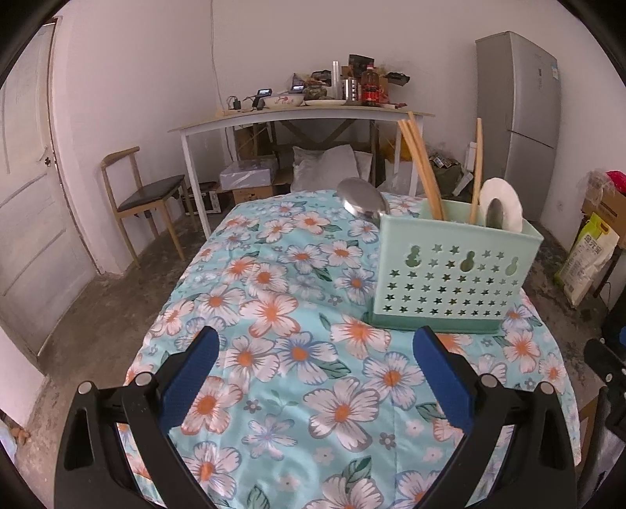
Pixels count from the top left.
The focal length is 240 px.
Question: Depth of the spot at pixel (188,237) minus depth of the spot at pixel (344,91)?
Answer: 35.8 cm

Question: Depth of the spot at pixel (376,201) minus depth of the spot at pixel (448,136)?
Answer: -140.2 cm

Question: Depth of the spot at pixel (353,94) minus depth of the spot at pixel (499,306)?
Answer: 84.3 cm

